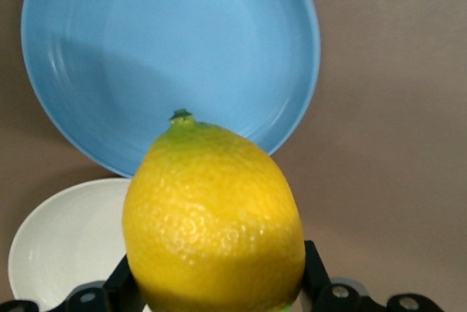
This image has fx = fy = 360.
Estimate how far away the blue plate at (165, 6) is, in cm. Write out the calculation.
True size ≈ 18.9 cm
Edge pixels: (24, 55), (314, 8)
Apparent size = √((314 − 24)² + (55 − 8)²) = 294 px
Depth = focal length × true size / apparent size = 360 × 18.9 / 294 = 23.1 cm
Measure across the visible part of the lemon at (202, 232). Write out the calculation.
True size ≈ 6.9 cm
Edge pixels: (127, 190), (299, 288)
Apparent size = √((299 − 127)² + (288 − 190)²) = 198 px
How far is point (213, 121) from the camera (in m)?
0.267
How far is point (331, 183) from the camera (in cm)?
30.2
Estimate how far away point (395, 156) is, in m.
0.295
